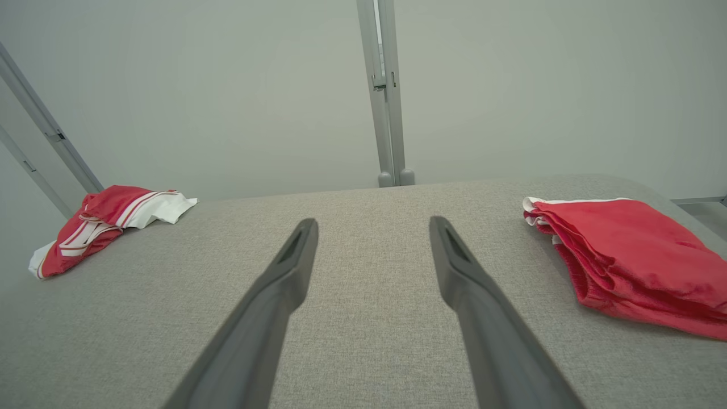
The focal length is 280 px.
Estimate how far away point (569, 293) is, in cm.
26.0
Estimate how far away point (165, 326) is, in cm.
28.9
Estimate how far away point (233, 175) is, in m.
0.807
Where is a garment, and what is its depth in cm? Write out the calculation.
Position in the image: (105, 221)
Edges: (95, 194), (114, 238)
Span in pixels = √((114 − 95)² + (238 − 194)²) = 48 px
Real span ≈ 8.0 cm
Depth = focal length × real span ÷ span in pixels = 280 × 8.0 ÷ 48 = 46.7 cm
